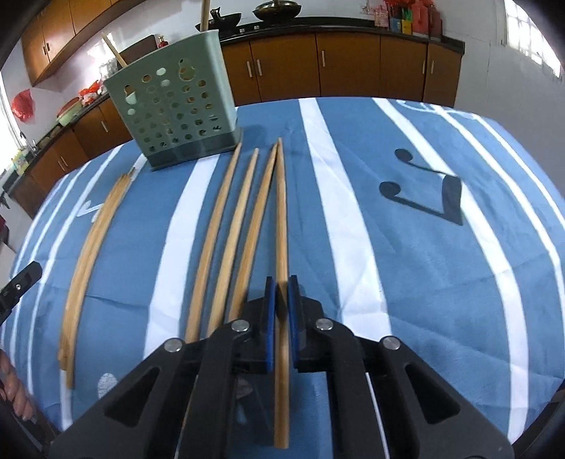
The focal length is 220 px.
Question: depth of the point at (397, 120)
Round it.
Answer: Close to 0.26 m.

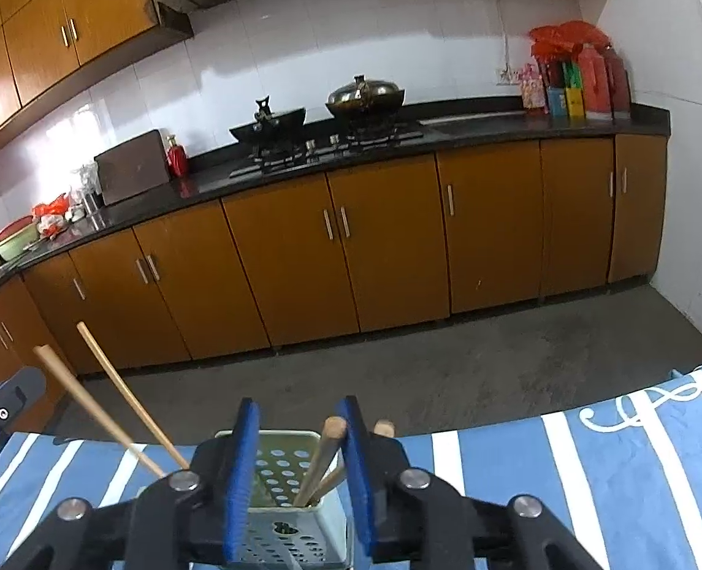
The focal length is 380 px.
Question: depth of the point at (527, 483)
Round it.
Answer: Close to 0.31 m.

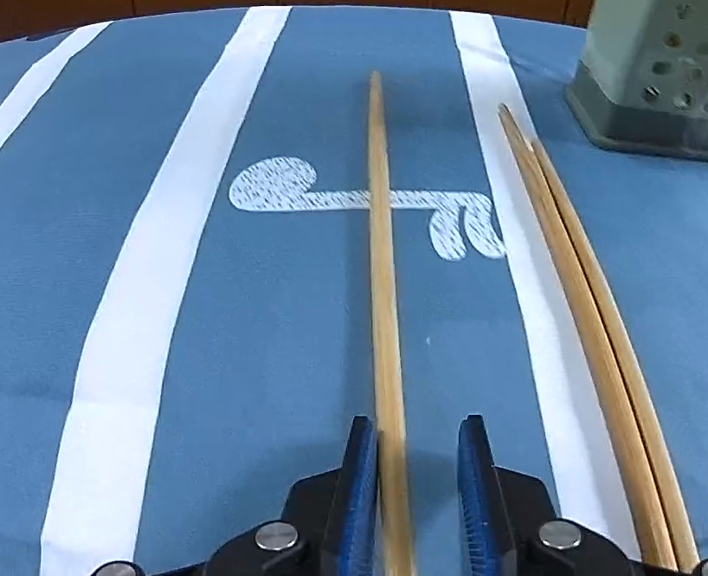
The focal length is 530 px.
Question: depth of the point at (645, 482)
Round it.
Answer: Close to 0.12 m.

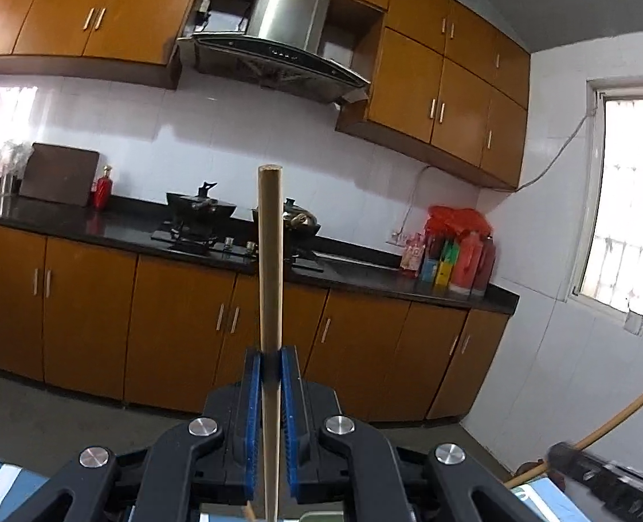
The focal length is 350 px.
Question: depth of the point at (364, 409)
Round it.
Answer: Close to 1.67 m.

